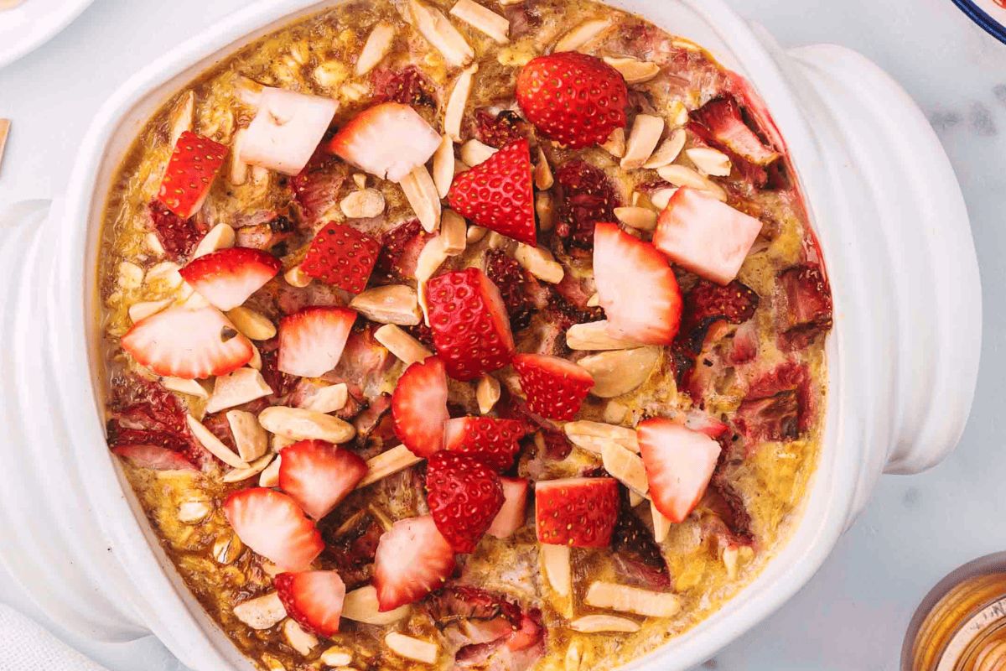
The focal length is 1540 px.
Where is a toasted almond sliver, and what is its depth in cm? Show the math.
Position in the image: (632, 600)
Edges: (587, 593), (680, 608)
Size in pixels = √((680 - 587)² + (608 - 593)²) = 94 px
Physical size ≈ 2.3 cm
Depth = focal length × physical size / size in pixels = 1540 × 2.3 / 94 = 37.7 cm
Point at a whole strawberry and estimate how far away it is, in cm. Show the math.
Position in the image: (573, 97)
Edges: (517, 80), (624, 115)
Size in pixels = √((624 - 517)² + (115 - 80)²) = 113 px
Physical size ≈ 2.6 cm
Depth = focal length × physical size / size in pixels = 1540 × 2.6 / 113 = 35.4 cm
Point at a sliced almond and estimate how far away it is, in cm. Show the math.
Position in the image: (305, 424)
Edges: (258, 417), (355, 434)
Size in pixels = √((355 - 258)² + (434 - 417)²) = 98 px
Physical size ≈ 2.4 cm
Depth = focal length × physical size / size in pixels = 1540 × 2.4 / 98 = 37.7 cm
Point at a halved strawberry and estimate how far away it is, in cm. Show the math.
Position in the image: (187, 343)
Edges: (121, 339), (251, 348)
Size in pixels = √((251 - 121)² + (348 - 339)²) = 130 px
Physical size ≈ 3.2 cm
Depth = focal length × physical size / size in pixels = 1540 × 3.2 / 130 = 37.9 cm
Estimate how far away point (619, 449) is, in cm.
37.2
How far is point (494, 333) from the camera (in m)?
0.364
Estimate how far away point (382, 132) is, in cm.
36.7
